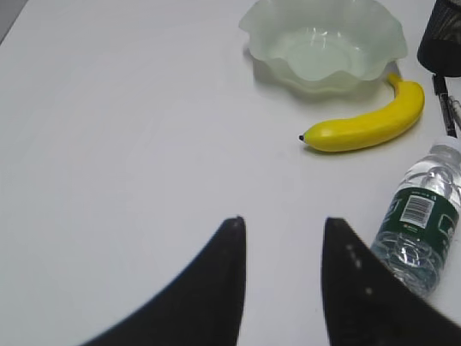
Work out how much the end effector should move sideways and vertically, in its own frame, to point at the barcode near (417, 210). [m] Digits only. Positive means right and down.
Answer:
0.117, 0.112
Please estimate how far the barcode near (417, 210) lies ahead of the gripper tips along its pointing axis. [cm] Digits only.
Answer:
21.3
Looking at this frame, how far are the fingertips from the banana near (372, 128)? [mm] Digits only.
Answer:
358
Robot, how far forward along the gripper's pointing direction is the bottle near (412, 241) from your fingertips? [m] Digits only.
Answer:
0.185
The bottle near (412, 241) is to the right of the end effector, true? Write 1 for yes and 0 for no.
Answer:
1
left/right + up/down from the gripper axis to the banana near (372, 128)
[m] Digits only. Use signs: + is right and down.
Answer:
0.102, 0.083
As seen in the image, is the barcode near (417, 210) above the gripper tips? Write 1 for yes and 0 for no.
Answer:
1
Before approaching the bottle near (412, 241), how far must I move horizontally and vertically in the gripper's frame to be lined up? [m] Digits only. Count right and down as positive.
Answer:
0.106, 0.123
